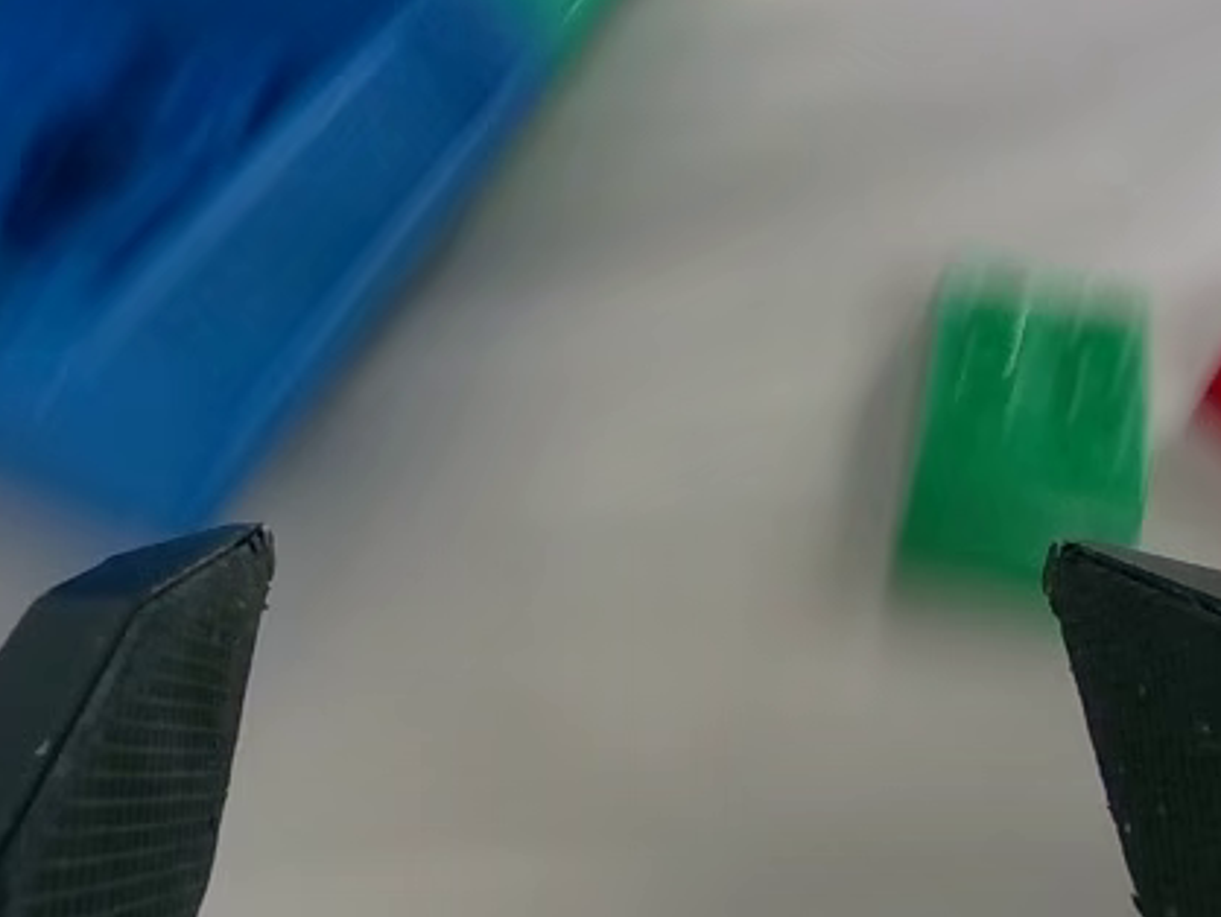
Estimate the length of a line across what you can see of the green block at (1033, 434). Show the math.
True span ≈ 3.3 cm
Endpoints: (922, 416), (1147, 453)
Span in pixels = sqrt((1147 - 922)^2 + (453 - 416)^2) = 228 px
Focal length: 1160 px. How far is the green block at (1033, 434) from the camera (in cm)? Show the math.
Depth = focal length * true span / span in pixels = 1160 * 3.3 / 228 = 16.8 cm
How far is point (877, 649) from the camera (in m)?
0.167
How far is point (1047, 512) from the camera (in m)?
0.169
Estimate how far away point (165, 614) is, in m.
0.077
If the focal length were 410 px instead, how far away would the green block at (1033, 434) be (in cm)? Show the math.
Depth = focal length * true span / span in pixels = 410 * 3.3 / 228 = 5.9 cm
